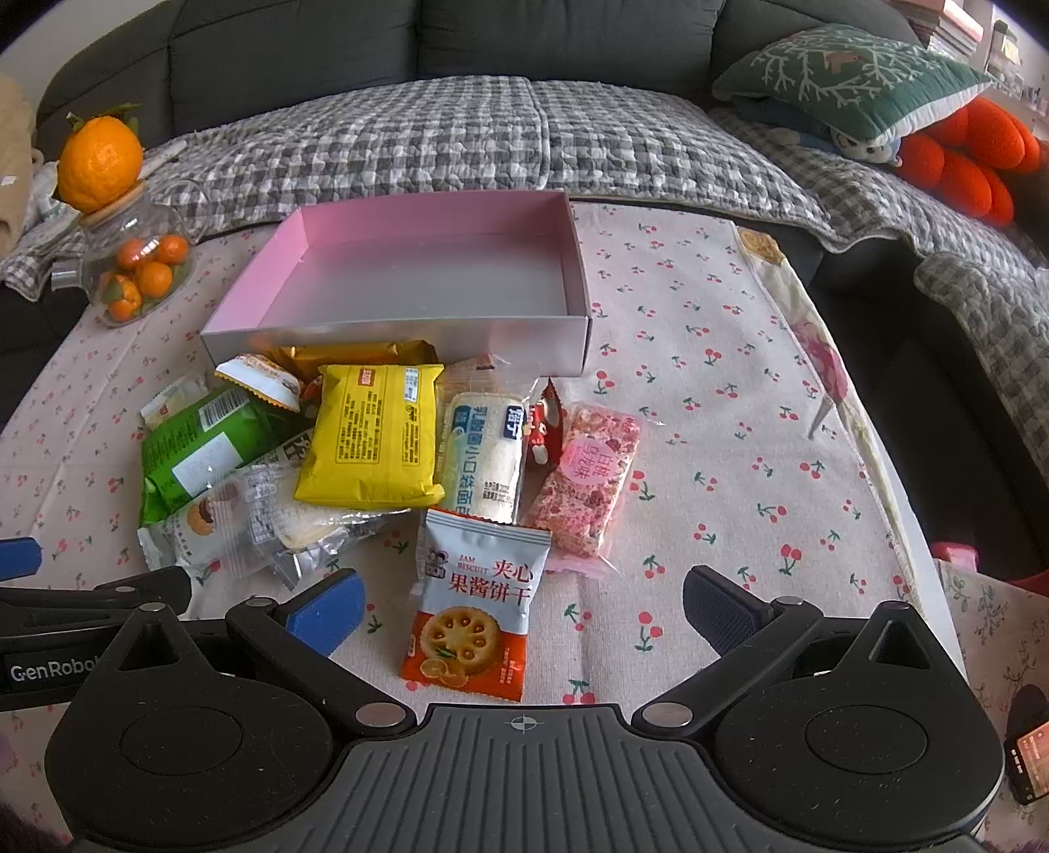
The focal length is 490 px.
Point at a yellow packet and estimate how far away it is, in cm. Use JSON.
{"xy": [373, 448], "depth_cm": 19.8}
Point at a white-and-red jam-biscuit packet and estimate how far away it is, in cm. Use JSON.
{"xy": [482, 569], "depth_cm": 18.2}
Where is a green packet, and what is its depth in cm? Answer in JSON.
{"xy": [227, 428], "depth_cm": 22.7}
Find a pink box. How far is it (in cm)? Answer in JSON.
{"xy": [478, 271], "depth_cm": 37.6}
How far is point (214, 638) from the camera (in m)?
0.07
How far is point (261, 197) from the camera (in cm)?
41.6
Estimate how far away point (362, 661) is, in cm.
19.1
